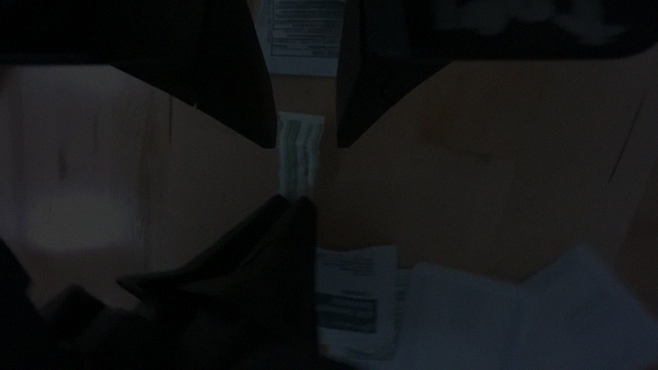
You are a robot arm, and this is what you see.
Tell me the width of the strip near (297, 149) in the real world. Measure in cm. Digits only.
2.1
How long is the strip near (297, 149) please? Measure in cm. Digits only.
4.3
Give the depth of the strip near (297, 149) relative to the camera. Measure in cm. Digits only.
16.5
